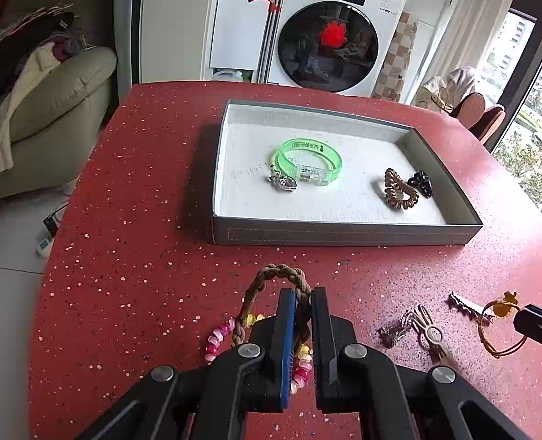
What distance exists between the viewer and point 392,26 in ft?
3.478

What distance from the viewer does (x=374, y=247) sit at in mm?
262

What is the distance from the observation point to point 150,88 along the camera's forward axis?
441 mm

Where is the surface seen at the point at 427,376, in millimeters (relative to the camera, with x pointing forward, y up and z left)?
(63, -46, -44)

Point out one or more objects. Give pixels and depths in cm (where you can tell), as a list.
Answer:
- braided bracelet [276,276]
- counter [141,299]: 19.8 cm

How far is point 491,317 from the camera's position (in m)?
0.208

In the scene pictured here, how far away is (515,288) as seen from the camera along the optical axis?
0.244 metres

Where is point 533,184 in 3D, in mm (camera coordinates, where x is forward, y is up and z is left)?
(3070, 605, -4222)

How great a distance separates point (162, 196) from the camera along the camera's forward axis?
27.1 centimetres

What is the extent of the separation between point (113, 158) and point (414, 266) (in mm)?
361

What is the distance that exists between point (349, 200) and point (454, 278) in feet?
0.472

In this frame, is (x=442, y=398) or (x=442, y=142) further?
(x=442, y=142)

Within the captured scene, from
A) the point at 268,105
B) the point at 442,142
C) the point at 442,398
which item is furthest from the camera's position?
the point at 442,142

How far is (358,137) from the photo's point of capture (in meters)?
0.400

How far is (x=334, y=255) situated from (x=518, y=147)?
5435 mm

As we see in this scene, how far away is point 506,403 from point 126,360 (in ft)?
1.074

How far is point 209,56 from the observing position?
3.915 feet

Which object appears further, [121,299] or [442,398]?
[121,299]
